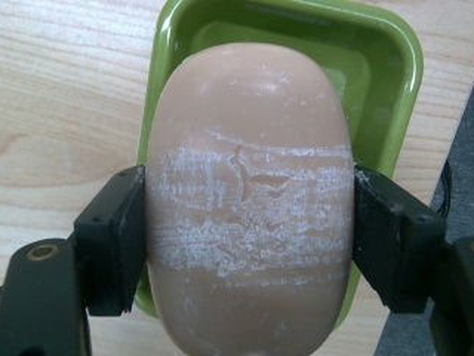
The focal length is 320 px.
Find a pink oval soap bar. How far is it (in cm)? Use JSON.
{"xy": [248, 200], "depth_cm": 7.0}
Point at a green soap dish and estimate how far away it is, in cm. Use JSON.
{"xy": [388, 67], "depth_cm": 12.0}
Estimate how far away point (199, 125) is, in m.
0.068
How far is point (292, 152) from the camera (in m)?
0.069
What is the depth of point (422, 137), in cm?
15.0
